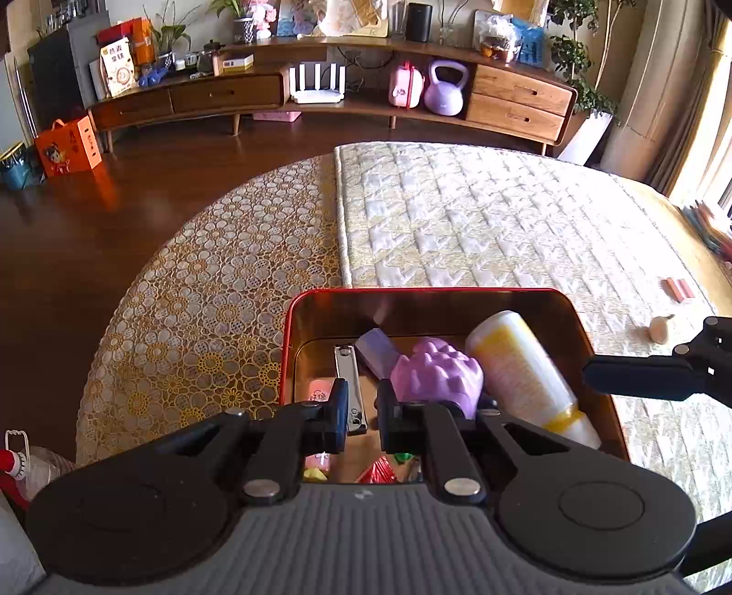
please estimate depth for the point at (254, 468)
0.064 meters.

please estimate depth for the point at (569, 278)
0.301 meters.

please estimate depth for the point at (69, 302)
0.856 meters.

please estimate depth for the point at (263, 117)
1.550 meters.

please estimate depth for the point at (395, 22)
1.226 meters.

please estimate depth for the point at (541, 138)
1.374 meters.

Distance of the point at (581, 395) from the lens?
0.181 meters.

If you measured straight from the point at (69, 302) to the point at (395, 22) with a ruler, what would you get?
1.824 meters.

